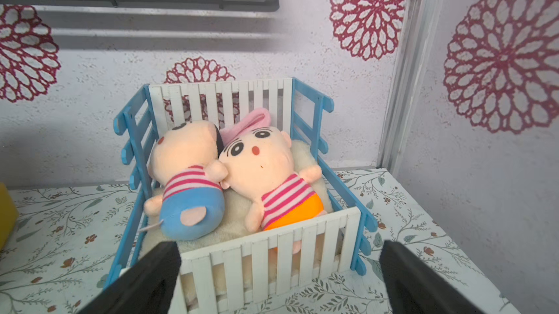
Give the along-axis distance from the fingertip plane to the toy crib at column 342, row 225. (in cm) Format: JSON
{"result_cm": 14.3}
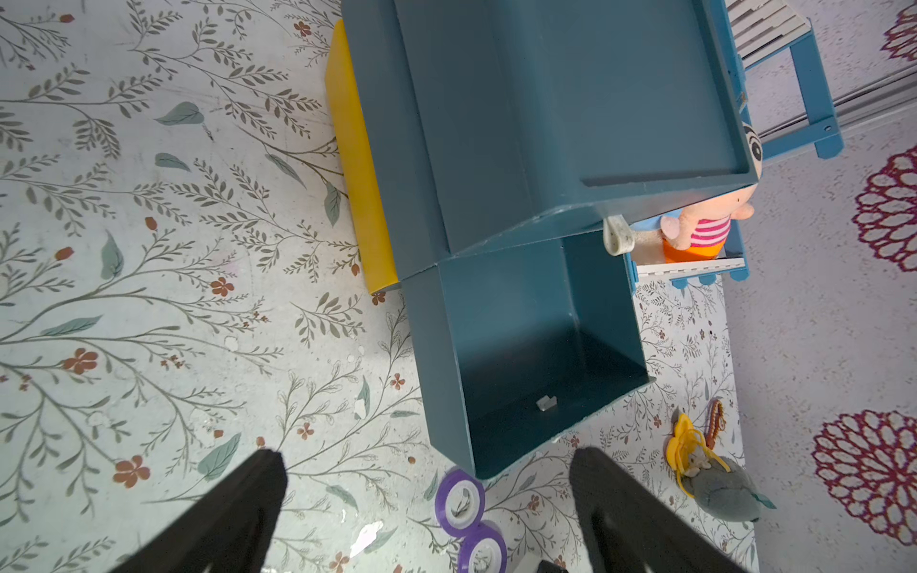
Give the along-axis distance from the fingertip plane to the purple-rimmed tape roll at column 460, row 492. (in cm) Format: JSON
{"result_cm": 13.2}
